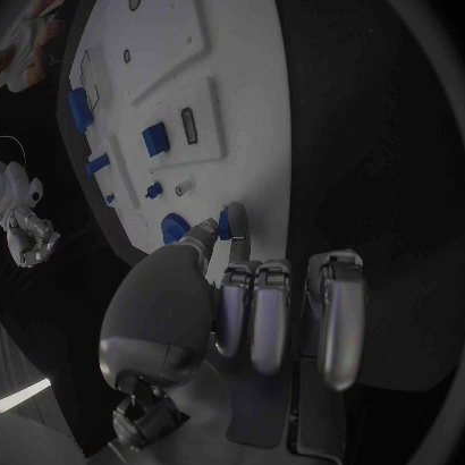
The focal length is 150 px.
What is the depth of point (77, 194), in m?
0.972
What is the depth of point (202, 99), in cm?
9.3
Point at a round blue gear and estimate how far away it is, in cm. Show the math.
Pixel: (172, 227)
Edge pixels: (163, 237), (182, 218)
Apparent size = √((182 − 163)² + (237 − 218)²) = 27 px
Physical size ≈ 3.6 cm
Depth = focal length × physical size ÷ apparent size = 150 × 3.6 ÷ 27 = 20.0 cm
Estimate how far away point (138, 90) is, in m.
0.113
